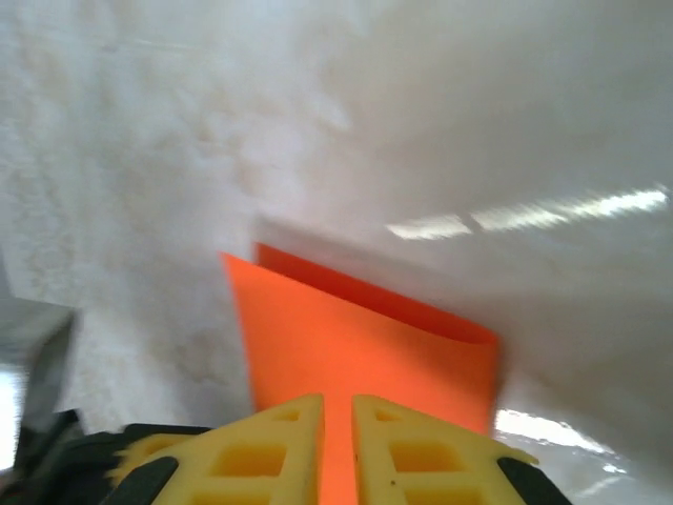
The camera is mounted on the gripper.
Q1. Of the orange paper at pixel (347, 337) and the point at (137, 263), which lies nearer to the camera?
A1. The orange paper at pixel (347, 337)

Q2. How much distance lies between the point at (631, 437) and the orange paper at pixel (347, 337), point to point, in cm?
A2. Approximately 7.6cm

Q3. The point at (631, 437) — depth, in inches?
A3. Approximately 3.3in

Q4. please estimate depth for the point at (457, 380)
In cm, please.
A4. Approximately 10.7cm

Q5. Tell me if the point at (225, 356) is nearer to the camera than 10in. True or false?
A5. True

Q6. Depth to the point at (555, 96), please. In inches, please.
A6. Approximately 3.2in

